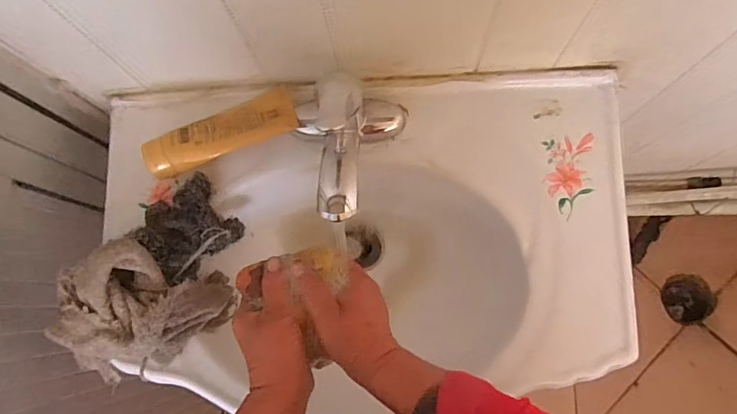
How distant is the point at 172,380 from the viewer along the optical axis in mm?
533

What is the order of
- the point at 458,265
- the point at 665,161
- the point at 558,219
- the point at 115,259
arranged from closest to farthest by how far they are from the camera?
1. the point at 115,259
2. the point at 558,219
3. the point at 458,265
4. the point at 665,161

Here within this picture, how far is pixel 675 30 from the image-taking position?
512mm

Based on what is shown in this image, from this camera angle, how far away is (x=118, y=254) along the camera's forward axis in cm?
49.4

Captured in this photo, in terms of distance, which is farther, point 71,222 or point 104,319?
point 71,222

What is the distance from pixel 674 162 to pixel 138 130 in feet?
3.060

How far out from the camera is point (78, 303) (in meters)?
0.515

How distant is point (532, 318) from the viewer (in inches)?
20.70

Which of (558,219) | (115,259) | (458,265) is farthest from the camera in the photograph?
(458,265)

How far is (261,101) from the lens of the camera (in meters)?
0.592

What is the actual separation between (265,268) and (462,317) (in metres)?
0.268

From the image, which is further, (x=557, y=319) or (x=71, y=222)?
(x=71, y=222)

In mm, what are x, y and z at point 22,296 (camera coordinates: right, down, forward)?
(-385, 99, 522)

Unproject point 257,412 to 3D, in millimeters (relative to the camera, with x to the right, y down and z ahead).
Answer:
(-89, 164, 378)

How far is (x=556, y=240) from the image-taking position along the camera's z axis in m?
0.541

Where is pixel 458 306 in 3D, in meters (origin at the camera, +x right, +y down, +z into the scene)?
(0.109, 0.123, 0.593)

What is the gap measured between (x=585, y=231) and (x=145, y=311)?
478 mm

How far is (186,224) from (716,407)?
1.316 meters

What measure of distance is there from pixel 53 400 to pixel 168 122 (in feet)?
1.207

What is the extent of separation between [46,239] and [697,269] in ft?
5.097

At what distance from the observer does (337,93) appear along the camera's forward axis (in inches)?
18.79

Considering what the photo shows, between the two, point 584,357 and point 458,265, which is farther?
point 458,265

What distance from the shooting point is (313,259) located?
419mm
